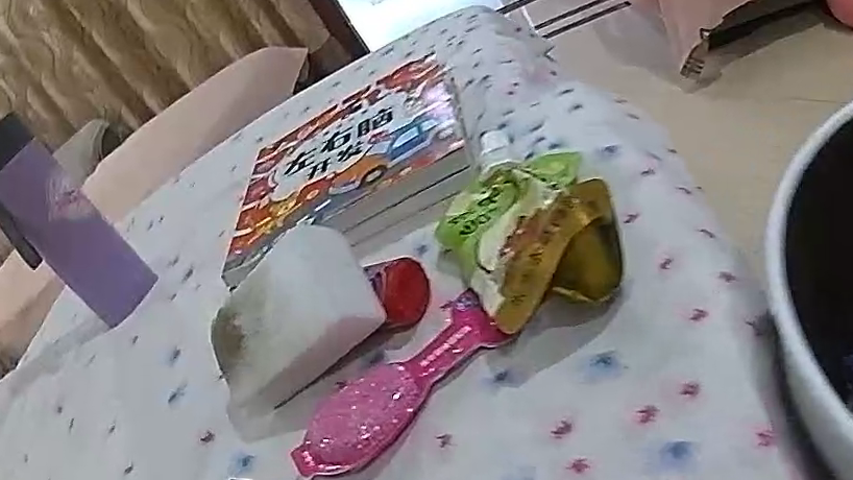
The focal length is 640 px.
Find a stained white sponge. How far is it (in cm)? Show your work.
Position in the image: (301, 305)
Opposite edges: (246, 276), (329, 371)
Apparent span = sqrt((329 - 246)^2 + (371 - 276)^2) = 126 px
Actual span ≈ 5.6 cm
Distance from the camera = focal length * actual span / apparent span = 640 * 5.6 / 126 = 28.4 cm
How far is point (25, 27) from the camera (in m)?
1.94
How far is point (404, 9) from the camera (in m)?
3.12
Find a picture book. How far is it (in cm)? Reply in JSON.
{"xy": [347, 174], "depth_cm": 37.3}
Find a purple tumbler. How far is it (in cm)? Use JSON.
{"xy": [61, 220], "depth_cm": 42.7}
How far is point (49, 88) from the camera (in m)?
2.12
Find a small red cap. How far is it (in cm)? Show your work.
Position in the image: (400, 289)
Opposite edges: (392, 259), (413, 326)
Apparent span = sqrt((413 - 392)^2 + (326 - 259)^2) = 70 px
Actual span ≈ 3.1 cm
Distance from the camera = focal length * actual span / apparent span = 640 * 3.1 / 70 = 28.3 cm
